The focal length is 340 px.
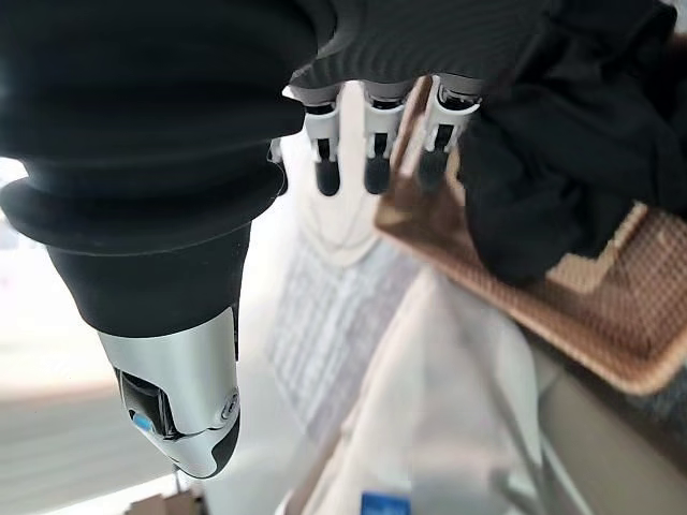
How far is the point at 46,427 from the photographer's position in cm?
184.8

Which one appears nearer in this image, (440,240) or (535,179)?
(535,179)

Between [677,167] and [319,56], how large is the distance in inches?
14.40

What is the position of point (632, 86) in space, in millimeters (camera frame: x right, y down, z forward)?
(261, -158, 288)

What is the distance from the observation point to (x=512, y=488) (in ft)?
0.952

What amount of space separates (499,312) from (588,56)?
25.7 cm

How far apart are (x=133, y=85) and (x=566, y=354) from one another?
1.436ft

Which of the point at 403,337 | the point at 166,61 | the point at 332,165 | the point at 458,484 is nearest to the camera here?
the point at 166,61

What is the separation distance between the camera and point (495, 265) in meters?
0.433

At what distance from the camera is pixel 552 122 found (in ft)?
1.087

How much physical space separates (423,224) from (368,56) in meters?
0.485

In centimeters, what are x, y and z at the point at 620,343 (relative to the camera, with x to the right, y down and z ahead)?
(30.1, 7.5, 34.8)

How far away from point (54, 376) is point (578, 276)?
2372 mm

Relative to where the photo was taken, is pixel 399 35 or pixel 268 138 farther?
pixel 399 35

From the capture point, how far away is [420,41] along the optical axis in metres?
0.084

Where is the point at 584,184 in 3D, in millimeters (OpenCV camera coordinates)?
(265, -90, 351)

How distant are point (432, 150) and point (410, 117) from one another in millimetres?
348

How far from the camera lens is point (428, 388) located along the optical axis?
1.177ft

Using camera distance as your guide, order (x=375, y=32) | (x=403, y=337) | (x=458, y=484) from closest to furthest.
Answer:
1. (x=375, y=32)
2. (x=458, y=484)
3. (x=403, y=337)

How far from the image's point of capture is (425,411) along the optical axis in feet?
1.138

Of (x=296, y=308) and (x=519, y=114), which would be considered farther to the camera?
(x=296, y=308)

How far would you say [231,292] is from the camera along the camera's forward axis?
0.212 ft

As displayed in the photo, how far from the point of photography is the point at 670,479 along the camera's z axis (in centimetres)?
27.8
